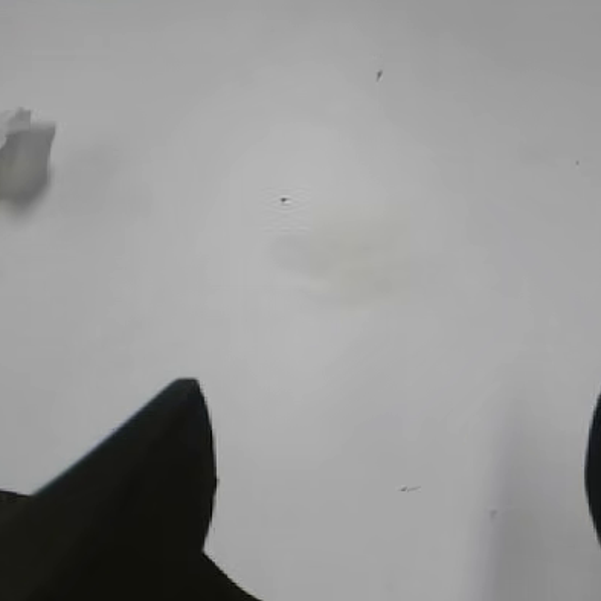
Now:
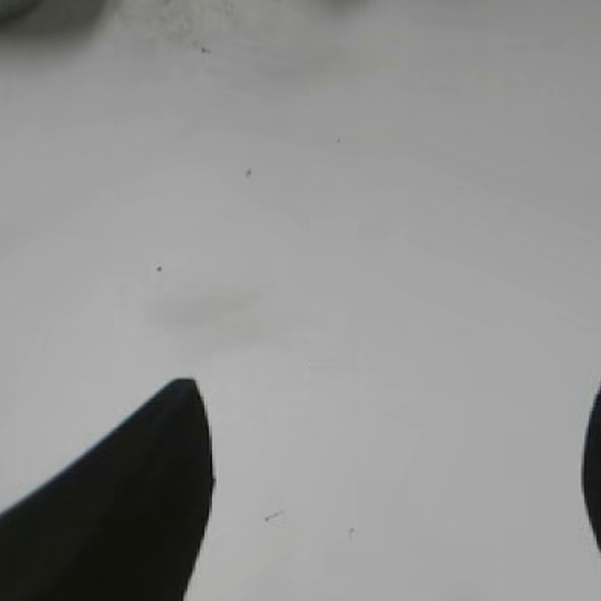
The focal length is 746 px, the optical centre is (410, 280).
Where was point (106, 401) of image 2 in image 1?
[239, 352]
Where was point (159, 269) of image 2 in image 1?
[281, 197]
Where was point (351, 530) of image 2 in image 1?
[493, 511]
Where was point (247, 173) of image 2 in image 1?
[375, 66]
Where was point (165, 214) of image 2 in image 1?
[283, 125]
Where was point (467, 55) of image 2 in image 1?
out of view
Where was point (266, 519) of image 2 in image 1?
[405, 491]
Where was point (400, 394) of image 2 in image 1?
[551, 364]
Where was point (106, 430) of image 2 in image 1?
[242, 384]
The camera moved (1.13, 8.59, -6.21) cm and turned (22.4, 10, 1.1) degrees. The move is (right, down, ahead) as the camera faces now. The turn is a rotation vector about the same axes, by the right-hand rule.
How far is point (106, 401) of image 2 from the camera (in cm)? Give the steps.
Match in image 1: (239, 352)
Lens distortion: small
With the camera's turn undone = (239, 352) rotated by (-22.4, -10, -1.1) degrees = (64, 697)
Disparity in y = 697 − 401 = 296 px
Pixels from centre = 697 − 280 = 417 px
Depth = (focal length × move down − pixels from centre × move ahead) ÷ disparity = (746 × 8.59 − 417 × (-6.21)) ÷ 296 = (6408.14 − (-2589.57)) ÷ 296 = 8997.71 ÷ 296 = 30.4 cm
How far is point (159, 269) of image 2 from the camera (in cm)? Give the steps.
Match in image 1: (281, 197)
Lens distortion: small
With the camera's turn undone = (281, 197) rotated by (-22.4, -10, -1.1) degrees = (134, 503)
Disparity in y = 503 − 269 = 234 px
Pixels from centre = 503 − 280 = 223 px
Depth = (focal length × move down − pixels from centre × move ahead) ÷ disparity = (746 × 8.59 − 223 × (-6.21)) ÷ 234 = (6408.14 − (-1384.83)) ÷ 234 = 7792.97 ÷ 234 = 33.3 cm
